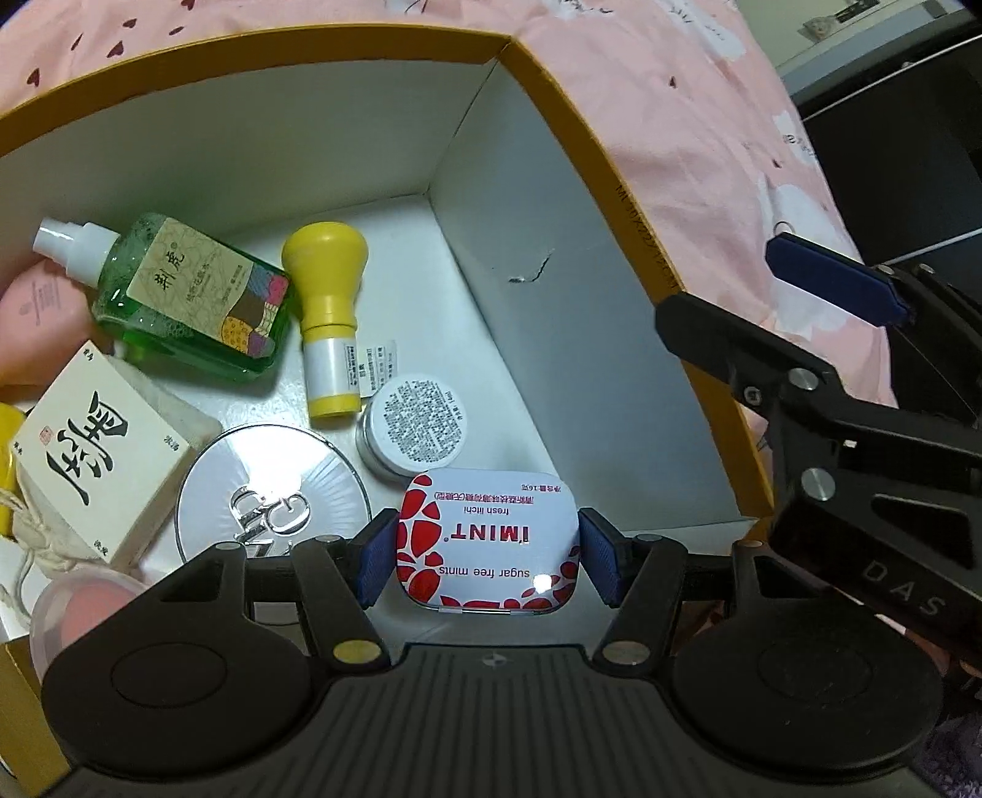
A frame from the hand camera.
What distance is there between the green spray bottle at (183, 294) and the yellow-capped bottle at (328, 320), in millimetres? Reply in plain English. The distance separating the green spray bottle at (183, 294) and the yellow-capped bottle at (328, 320) is roughly 61 mm.
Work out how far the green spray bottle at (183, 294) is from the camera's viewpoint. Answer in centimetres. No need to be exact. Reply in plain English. The green spray bottle at (183, 294) has a depth from the camera of 14 cm.
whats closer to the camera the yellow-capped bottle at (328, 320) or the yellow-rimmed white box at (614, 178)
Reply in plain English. In the depth comparison of the yellow-capped bottle at (328, 320) and the yellow-rimmed white box at (614, 178), the closer one is the yellow-rimmed white box.
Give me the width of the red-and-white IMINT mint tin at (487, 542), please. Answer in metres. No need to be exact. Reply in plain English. In reality, the red-and-white IMINT mint tin at (487, 542) is 0.06 m wide.
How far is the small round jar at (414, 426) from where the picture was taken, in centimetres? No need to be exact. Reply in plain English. From the lens, the small round jar at (414, 426) is about 17 cm away.
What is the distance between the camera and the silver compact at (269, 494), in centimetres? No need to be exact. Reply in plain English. Measured from the camera, the silver compact at (269, 494) is 15 cm away.
